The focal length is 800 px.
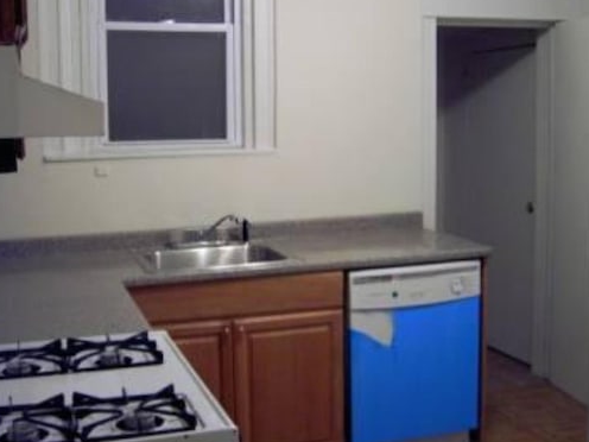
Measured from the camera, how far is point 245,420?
123 inches

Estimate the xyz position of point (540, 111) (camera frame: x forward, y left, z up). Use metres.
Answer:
(4.30, -1.32, 0.59)

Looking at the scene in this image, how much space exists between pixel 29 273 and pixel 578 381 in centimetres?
274

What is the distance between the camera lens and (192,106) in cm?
370

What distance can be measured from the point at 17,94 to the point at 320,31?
2726mm

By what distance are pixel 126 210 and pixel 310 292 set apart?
3.07 ft

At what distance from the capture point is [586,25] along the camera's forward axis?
3.96 metres

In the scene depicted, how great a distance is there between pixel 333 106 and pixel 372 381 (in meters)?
1.31

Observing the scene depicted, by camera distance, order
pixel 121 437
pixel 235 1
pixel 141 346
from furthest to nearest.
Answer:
pixel 235 1 > pixel 141 346 > pixel 121 437

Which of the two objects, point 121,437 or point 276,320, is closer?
point 121,437

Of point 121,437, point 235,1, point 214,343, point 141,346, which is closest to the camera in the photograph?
point 121,437

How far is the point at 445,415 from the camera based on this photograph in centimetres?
342

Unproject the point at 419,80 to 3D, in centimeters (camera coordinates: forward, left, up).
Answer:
(393, -61, 69)

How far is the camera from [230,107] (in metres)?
3.72

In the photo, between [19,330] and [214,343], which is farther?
[214,343]

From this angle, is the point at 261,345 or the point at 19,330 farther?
the point at 261,345

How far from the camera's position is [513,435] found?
370cm

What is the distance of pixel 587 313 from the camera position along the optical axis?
158 inches

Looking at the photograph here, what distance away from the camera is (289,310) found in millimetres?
3155

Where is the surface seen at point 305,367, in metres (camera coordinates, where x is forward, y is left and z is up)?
(3.20, -0.04, -0.58)

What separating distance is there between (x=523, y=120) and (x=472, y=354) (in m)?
1.61

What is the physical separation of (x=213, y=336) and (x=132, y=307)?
65 cm

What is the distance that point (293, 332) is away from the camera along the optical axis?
3167 millimetres
